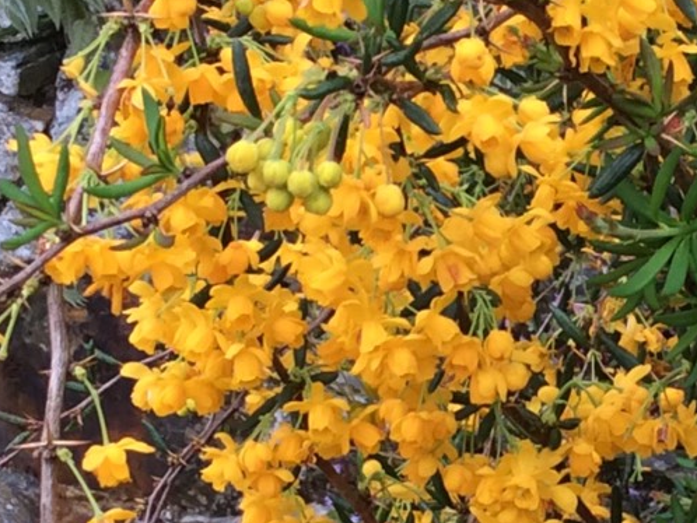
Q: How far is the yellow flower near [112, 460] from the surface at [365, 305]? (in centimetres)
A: Just about 6.5 cm.
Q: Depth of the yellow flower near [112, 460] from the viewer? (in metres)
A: It's roughly 0.355 m from the lens.
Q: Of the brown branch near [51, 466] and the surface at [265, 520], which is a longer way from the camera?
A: Looks like the surface at [265, 520].
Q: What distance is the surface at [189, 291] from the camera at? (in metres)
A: It's roughly 0.338 m from the lens.
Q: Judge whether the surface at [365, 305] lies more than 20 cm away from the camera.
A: yes
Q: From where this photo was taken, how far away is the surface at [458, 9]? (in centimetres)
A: Roughly 33.3 cm.
